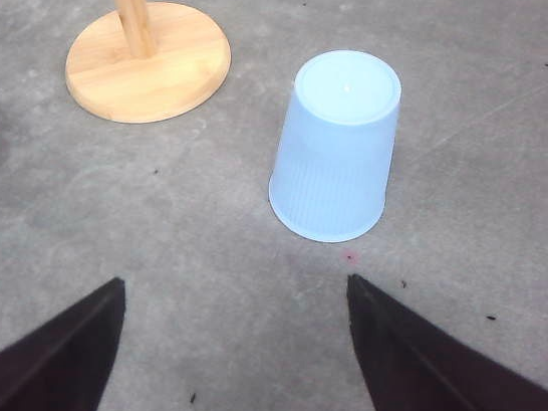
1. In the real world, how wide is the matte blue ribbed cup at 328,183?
Approximately 67 mm.
